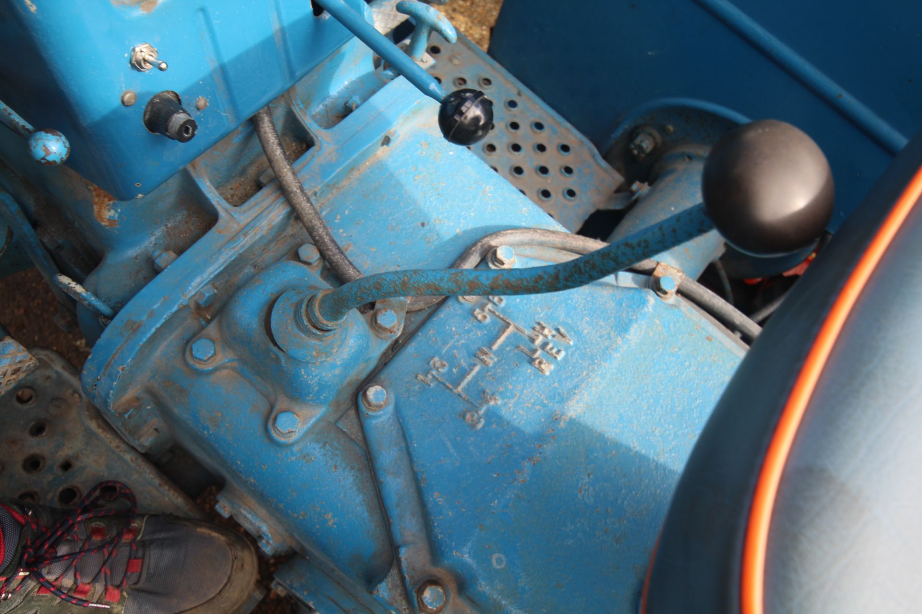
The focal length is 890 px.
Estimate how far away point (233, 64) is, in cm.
57.9
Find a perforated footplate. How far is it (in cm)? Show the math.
Location: (530, 138)
Opposite edges: (432, 35), (597, 208)
Size in the image = √((597 − 432)² + (208 − 35)²) = 239 px
True size ≈ 23.7 cm
Distance from the camera = focal length × true size ÷ size in the image = 890 × 23.7 ÷ 239 = 88.3 cm
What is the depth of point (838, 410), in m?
0.36
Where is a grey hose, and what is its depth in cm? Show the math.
Location: (588, 248)
Opposite edges: (469, 248), (760, 328)
Size in the image = √((760 − 469)² + (328 − 248)²) = 302 px
True size ≈ 23.0 cm
Distance from the camera = focal length × true size ÷ size in the image = 890 × 23.0 ÷ 302 = 67.8 cm
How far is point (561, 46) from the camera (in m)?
0.90
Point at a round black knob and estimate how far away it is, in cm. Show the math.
Location: (768, 188)
Opposite edges: (737, 128), (799, 249)
Size in the image = √((799 − 737)² + (249 − 128)²) = 136 px
True size ≈ 5.7 cm
Distance from the camera = focal length × true size ÷ size in the image = 890 × 5.7 ÷ 136 = 37.3 cm
